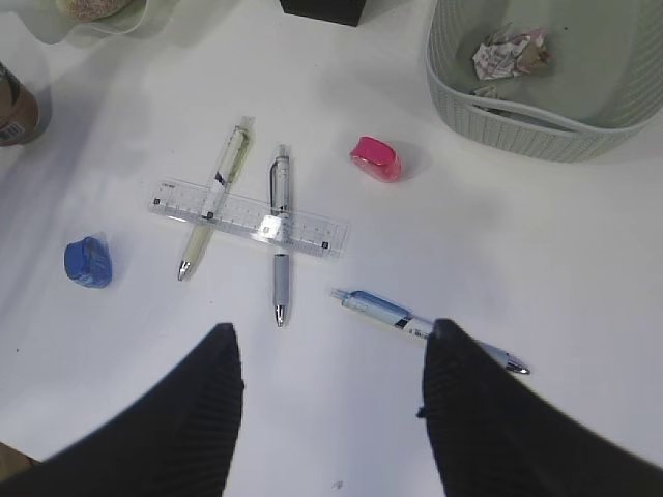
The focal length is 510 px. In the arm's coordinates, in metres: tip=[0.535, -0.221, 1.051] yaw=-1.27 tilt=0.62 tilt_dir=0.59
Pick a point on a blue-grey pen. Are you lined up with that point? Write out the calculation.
Blue-grey pen: at (371, 305)
Where the gripper would land, going straight down: (391, 318)
Error right in the picture: about -0.015 m
Error up in the picture: about 0.010 m
Picture right, in the arm's axes = (cos(yaw), sin(yaw)) = (cos(-1.27), sin(-1.27)) = (0.296, -0.955)
Picture up, in the arm's axes = (-sin(yaw), cos(yaw)) = (0.955, 0.296)
Move = error right * picture right + error up * picture up = -0.015 * (0.296, -0.955) + 0.010 * (0.955, 0.296) = (0.005, 0.017) m
New position = tip + move = (0.535, -0.221) + (0.005, 0.017) = (0.540, -0.204) m
Distance to move = sqrt(0.005^2 + 0.017^2) = 0.018 m
Lined up (within 0.02 m)? 0.018 < 0.02, so yes
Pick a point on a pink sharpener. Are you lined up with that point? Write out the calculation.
Pink sharpener: at (374, 155)
Where the gripper would land, going straight down: (391, 318)
Error right in the picture: about -0.010 m
Error up in the picture: about 0.120 m
Picture right, in the arm's axes = (cos(yaw), sin(yaw)) = (cos(-1.27), sin(-1.27)) = (0.296, -0.955)
Picture up, in the arm's axes = (-sin(yaw), cos(yaw)) = (0.955, 0.296)
Move = error right * picture right + error up * picture up = -0.010 * (0.296, -0.955) + 0.120 * (0.955, 0.296) = (0.112, 0.045) m
New position = tip + move = (0.535, -0.221) + (0.112, 0.045) = (0.647, -0.176) m
Distance to move = sqrt(0.112^2 + 0.045^2) = 0.121 m
Lined up (within 0.02 m)? 0.121 >= 0.02, so no
